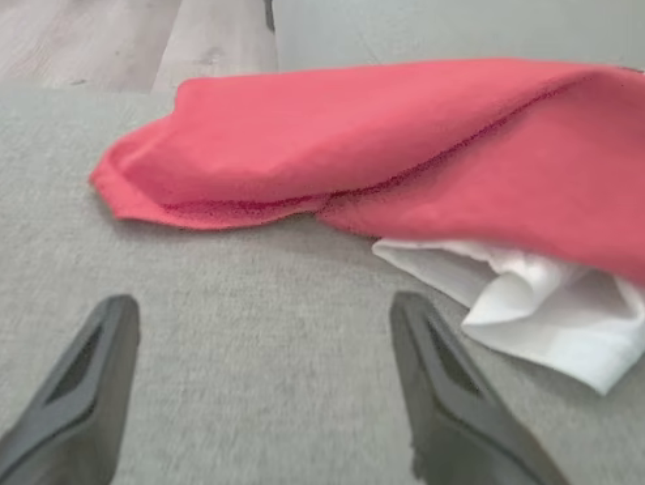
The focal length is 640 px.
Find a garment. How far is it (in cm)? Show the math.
Location: (599, 181)
Edge pixels: (575, 263), (611, 67)
Size in the image = √((611 − 575)² + (263 − 67)²) = 199 px
True size ≈ 5.8 cm
Depth = focal length × true size / size in the image = 640 × 5.8 / 199 = 18.7 cm
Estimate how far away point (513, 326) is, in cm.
19.6
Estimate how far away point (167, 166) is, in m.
0.232
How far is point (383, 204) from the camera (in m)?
0.222
